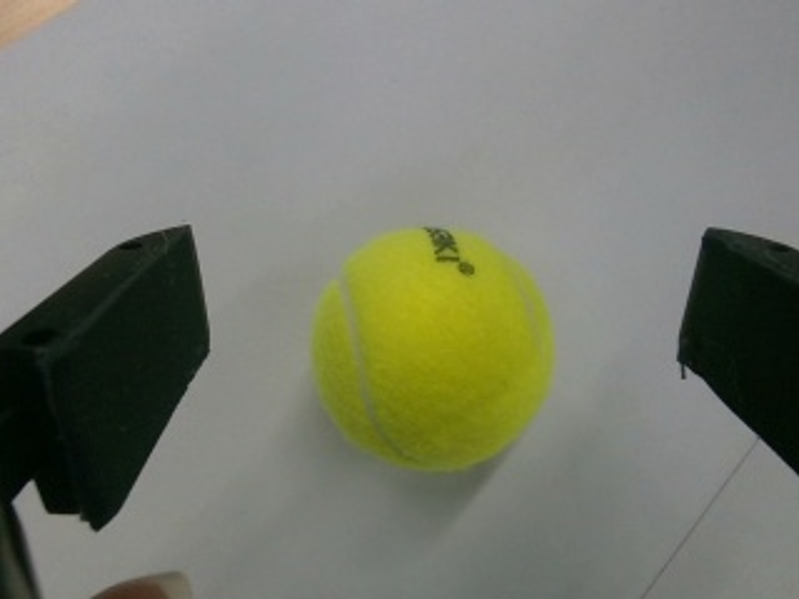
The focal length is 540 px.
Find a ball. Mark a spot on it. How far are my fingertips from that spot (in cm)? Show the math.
Where the fingertips would meet: pixel (433, 276), depth ≈ 10.8 cm
Ball: pixel (435, 345), depth ≈ 12.0 cm
Forward = object depth − fingertip depth = 12.0 − 10.8 = 1.2 cm
Right of the fingertips ≈ 0.1 cm
Down from the fingertips ≈ 1.5 cm
Distance = √(forward² + right² + down²) = √(1.2² + 0.1² + 1.5²) = 1.9 cm
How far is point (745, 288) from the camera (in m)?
0.081
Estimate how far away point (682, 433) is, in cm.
18.5
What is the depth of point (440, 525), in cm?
16.8
